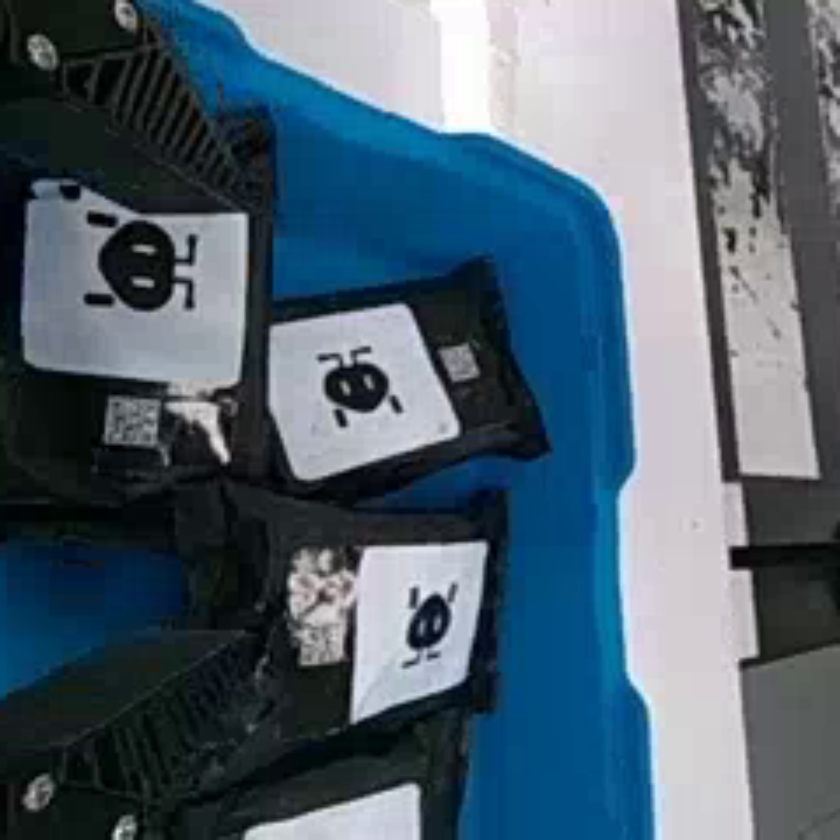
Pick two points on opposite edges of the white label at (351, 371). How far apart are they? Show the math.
Physical size ≈ 5.4 cm
Edge pixels: (334, 315), (378, 459)
Size in pixels = √((378 - 334)² + (459 - 315)²) = 151 px
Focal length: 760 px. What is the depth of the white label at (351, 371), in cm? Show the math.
Depth = focal length · physical size / size in pixels = 760 · 5.4 / 151 = 27.2 cm
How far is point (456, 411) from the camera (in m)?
0.29
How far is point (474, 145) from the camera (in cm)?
27.7
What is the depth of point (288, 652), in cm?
21.6
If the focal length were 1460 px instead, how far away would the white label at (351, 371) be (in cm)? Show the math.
Depth = focal length · physical size / size in pixels = 1460 · 5.4 / 151 = 52.2 cm
